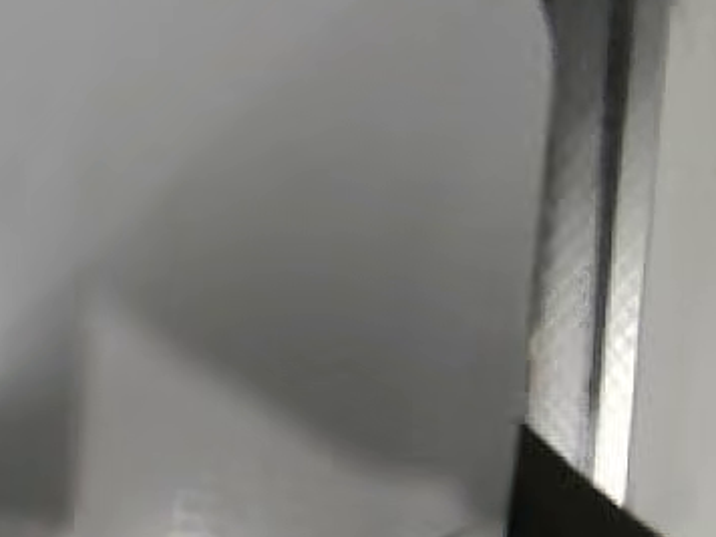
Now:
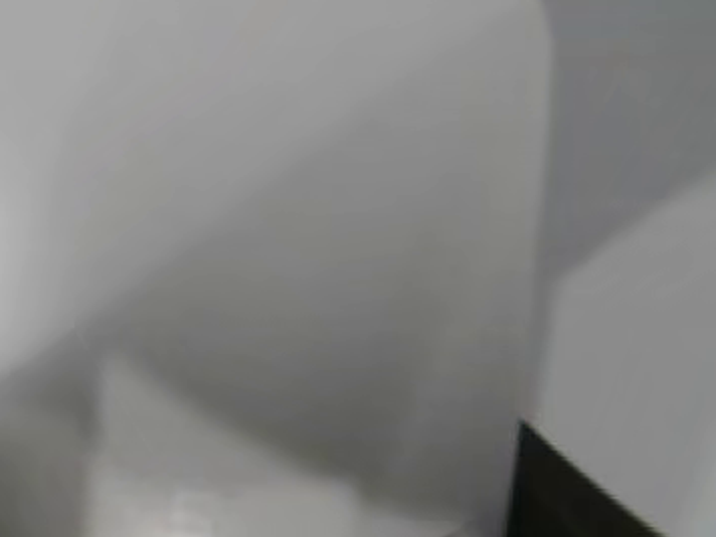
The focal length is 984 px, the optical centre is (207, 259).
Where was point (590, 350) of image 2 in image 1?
out of view
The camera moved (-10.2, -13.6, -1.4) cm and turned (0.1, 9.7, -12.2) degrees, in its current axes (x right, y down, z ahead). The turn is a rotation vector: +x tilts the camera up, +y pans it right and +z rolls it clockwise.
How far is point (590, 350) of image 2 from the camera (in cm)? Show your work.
Match in image 1: out of view, so can't triangulate
Depth by eye ≈ 15.0 cm
